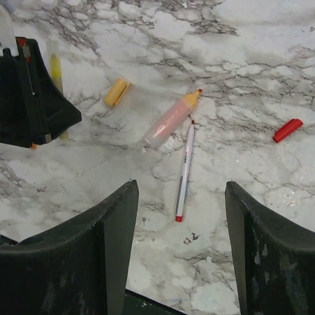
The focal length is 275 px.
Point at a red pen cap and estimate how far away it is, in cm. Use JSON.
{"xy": [287, 130], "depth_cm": 35.5}
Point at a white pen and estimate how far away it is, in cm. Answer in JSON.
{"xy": [186, 172], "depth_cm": 36.2}
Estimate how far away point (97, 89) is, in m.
0.39
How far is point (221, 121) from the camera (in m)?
0.37
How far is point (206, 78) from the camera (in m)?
0.38
